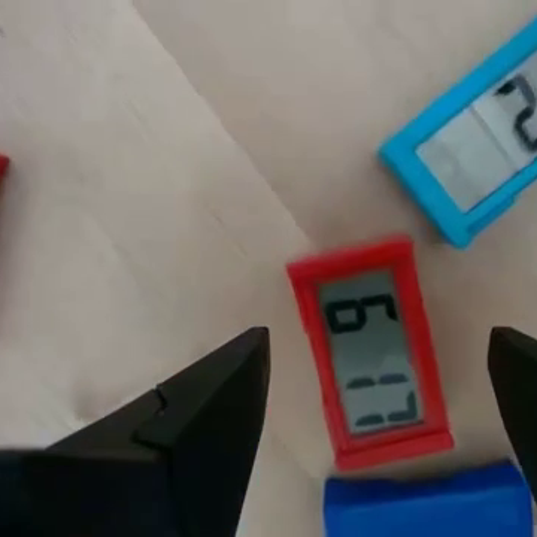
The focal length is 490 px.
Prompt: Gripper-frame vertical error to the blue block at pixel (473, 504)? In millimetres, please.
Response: 58 down

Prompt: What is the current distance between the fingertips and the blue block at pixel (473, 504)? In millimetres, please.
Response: 65

